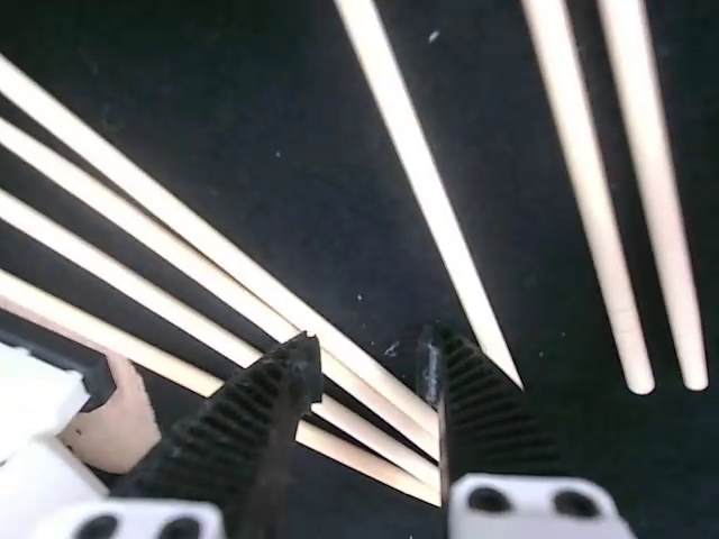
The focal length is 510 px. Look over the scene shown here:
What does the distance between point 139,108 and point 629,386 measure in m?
0.13

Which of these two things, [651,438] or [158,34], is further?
[651,438]

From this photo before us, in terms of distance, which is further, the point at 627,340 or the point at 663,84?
the point at 627,340

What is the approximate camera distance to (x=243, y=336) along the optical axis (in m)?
0.13

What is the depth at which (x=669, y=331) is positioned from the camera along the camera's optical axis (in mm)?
119

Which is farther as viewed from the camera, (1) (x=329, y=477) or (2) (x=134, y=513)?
(1) (x=329, y=477)

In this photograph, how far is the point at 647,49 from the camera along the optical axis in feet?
0.29

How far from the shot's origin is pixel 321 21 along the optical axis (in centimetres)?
9.3

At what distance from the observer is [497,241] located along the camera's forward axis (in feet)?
0.37

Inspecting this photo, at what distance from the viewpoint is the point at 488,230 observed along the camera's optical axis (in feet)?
0.36

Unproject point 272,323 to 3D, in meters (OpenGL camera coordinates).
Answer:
(-0.025, -0.014, -0.130)

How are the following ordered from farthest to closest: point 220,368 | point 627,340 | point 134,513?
point 220,368 → point 627,340 → point 134,513

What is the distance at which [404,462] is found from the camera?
146 mm

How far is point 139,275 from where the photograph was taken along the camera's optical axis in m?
0.13

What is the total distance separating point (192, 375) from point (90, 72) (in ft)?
0.26

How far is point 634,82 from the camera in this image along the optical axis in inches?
3.63

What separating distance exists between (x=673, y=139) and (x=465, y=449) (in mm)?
70

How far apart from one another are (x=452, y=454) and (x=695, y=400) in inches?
3.13

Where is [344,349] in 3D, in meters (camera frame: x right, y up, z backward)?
(-0.007, -0.021, -0.131)

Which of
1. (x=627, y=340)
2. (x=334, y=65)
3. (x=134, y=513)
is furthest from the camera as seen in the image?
(x=627, y=340)

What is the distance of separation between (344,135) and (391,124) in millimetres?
10

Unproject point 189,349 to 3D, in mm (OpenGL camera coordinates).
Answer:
(-49, -22, -139)

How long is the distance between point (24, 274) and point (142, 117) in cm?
5.9
